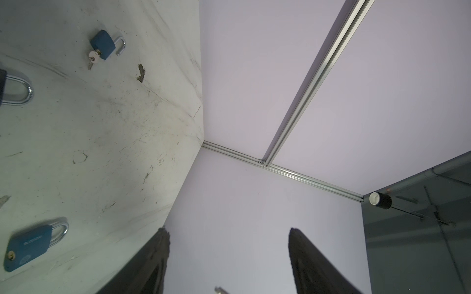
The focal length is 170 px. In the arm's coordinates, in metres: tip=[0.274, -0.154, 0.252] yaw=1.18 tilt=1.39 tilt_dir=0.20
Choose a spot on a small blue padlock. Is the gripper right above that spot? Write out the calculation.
Small blue padlock: at (40, 235)
Spot straight below the gripper: left of the picture
Offset right in the picture: about -0.110 m (measured parallel to the ground, though from here the point appears right of the landing spot)
Offset up in the picture: about -0.126 m
Picture right, in the arm's axes = (cos(yaw), sin(yaw)) = (cos(1.18), sin(1.18)) = (0.381, 0.925)
Picture up, in the arm's axes = (-sin(yaw), cos(yaw)) = (-0.925, 0.381)
Move = offset right * picture right + offset up * picture up = -0.110 * (0.381, 0.925) + (-0.126) * (-0.925, 0.381) = (0.075, -0.150) m
Goal = tip + move = (0.274, -0.154) + (0.075, -0.150) = (0.349, -0.304) m
Distance to move = sqrt(0.075^2 + (-0.150)^2) = 0.168 m
Lined up (within 0.02 m)? 0.168 >= 0.02, so no
